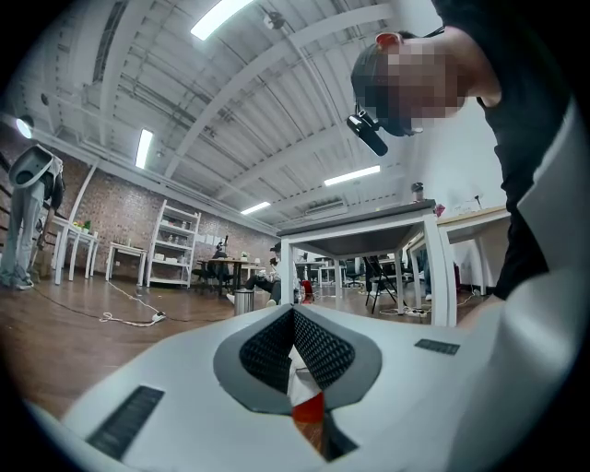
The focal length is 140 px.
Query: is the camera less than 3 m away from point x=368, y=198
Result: no
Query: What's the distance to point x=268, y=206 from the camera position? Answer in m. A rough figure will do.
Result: 4.8 m
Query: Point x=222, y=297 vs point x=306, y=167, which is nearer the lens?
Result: point x=222, y=297
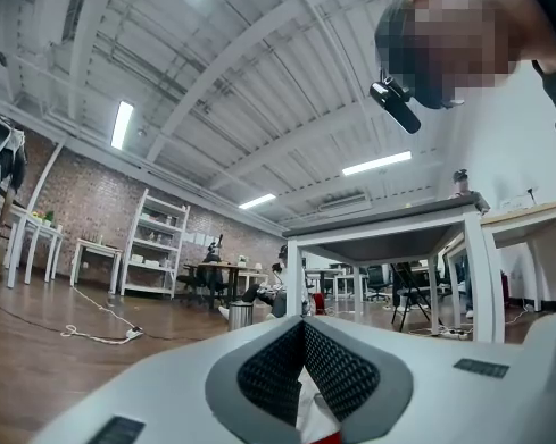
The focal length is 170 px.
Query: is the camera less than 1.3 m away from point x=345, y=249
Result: yes
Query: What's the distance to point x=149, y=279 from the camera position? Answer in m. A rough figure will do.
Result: 3.1 m
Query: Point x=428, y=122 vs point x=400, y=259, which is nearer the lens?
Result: point x=400, y=259
